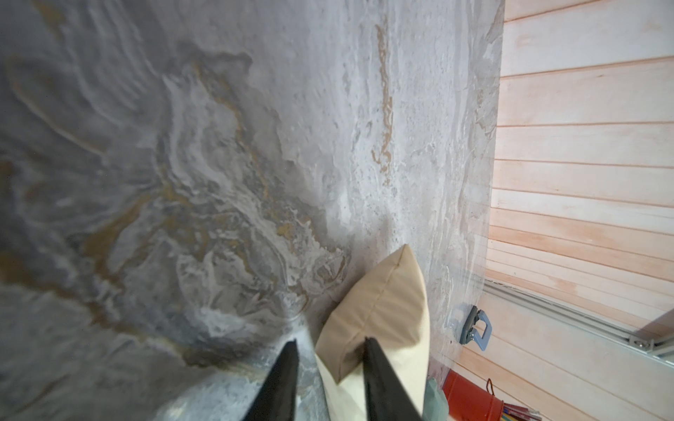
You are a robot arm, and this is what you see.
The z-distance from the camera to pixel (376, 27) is 101 mm.
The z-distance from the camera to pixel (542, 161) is 383 mm.
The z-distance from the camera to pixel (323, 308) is 120 mm.
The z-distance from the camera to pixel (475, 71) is 207 mm.
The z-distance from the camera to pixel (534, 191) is 435 mm.
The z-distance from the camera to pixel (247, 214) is 77 mm.
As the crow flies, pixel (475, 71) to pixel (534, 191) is 347 mm.
